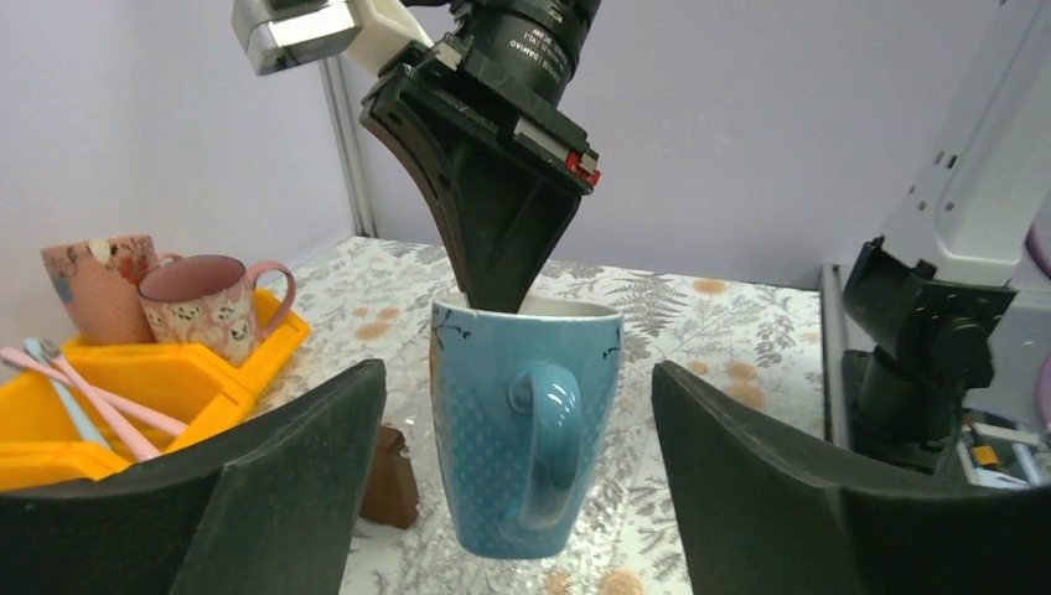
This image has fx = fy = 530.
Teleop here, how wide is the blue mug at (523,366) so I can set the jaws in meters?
0.068
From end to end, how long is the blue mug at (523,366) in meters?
0.120
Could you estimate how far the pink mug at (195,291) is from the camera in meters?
0.502
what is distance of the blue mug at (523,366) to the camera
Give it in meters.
0.191
